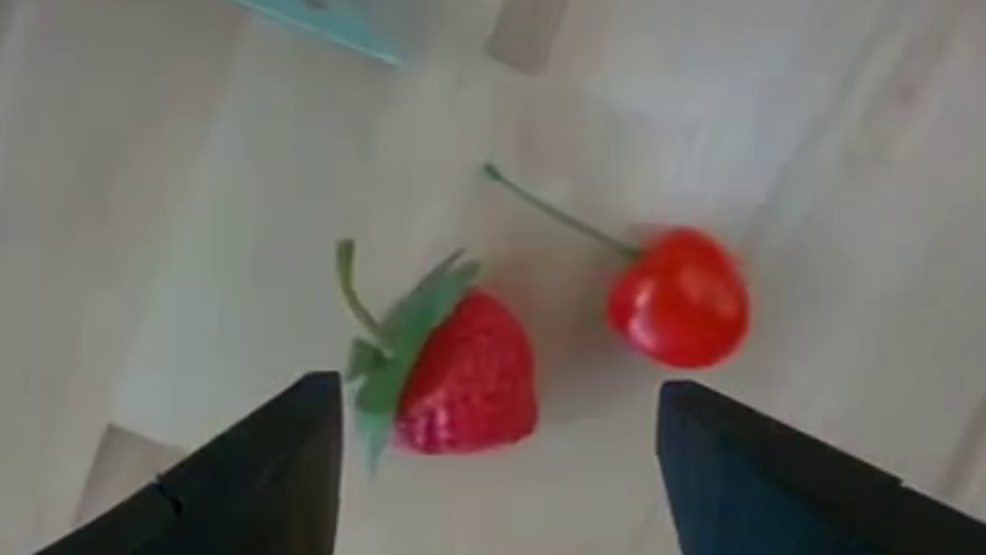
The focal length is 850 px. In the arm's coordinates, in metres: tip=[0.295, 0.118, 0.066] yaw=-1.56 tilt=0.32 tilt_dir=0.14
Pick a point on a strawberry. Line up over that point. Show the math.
Strawberry: at (458, 372)
Where the gripper would land: (494, 368)
Gap right in the image ≈ -0.007 m
Gap up in the image ≈ 0.000 m
Image right, in the arm's axes = (cos(yaw), sin(yaw)) = (cos(-1.56), sin(-1.56)) = (0.011, -1.000)
Image up, in the arm's axes = (-sin(yaw), cos(yaw)) = (1.000, 0.011)
Move = gap right × image right + gap up × image up = -0.007 × (0.011, -1.000) + 0.000 × (1.000, 0.011) = (0.000, 0.007) m
Target = tip + move = (0.295, 0.118) + (0.000, 0.007) = (0.295, 0.125) m
Length of the move = √(0.000² + 0.007²) = 0.007 m
Already lined up (within 0.02 m)? 0.007 < 0.02, so yes
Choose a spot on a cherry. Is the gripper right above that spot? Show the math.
Cherry: at (677, 298)
Where the gripper would land: (494, 368)
Gap right in the image ≈ 0.031 m
Gap up in the image ≈ 0.012 m
Image right, in the arm's axes = (cos(yaw), sin(yaw)) = (cos(-1.56), sin(-1.56)) = (0.011, -1.000)
Image up, in the arm's axes = (-sin(yaw), cos(yaw)) = (1.000, 0.011)
Move = gap right × image right + gap up × image up = 0.031 × (0.011, -1.000) + 0.012 × (1.000, 0.011) = (0.012, -0.031) m
Target = tip + move = (0.295, 0.118) + (0.012, -0.031) = (0.307, 0.087) m
Length of the move = √(0.012² + (-0.031)²) = 0.033 m
Lined up (within 0.02 m)? 0.033 ≥ 0.02, so no
